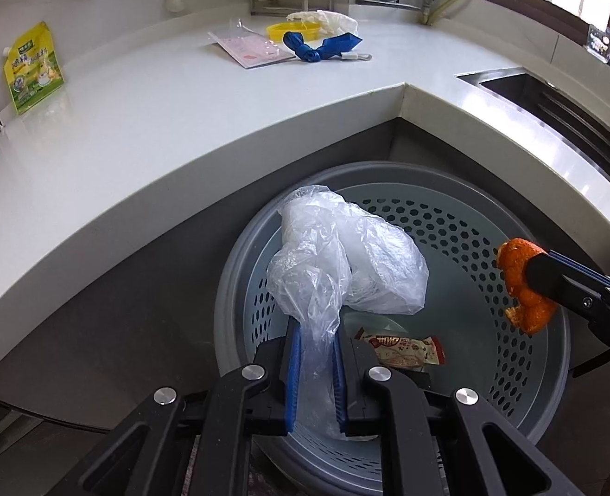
[request] Next, the distance between the red snack wrapper at [403, 347] and the blue strap at [323, 51]. Roughly is fine.
[reply] Estimated: 355 millimetres.
[request] What's the distance to the blue strap at [323, 51] from the camera position? Roughly is fine.
[reply] 238 millimetres from the camera.
[request] Estimate the camera's range to the yellow lid at [295, 26]. Roughly is fine.
[reply] I'd say 310 millimetres.
[request] Who's closer to the camera, the white counter at [139, 144] or the pink packet at [253, 49]?
[reply] The white counter, it seems.
[request] Looking at this photo, what's the depth of pixel [184, 64]? Roughly is fine.
[reply] The depth is 263 millimetres.
[request] So how far away from us is the red snack wrapper at [403, 347] in this picture? Roughly is fine.
[reply] Depth: 330 millimetres.
[request] In this picture, how far from the camera is the grey perforated bin at [468, 233]? Roughly is fine.
[reply] Estimated at 249 millimetres.
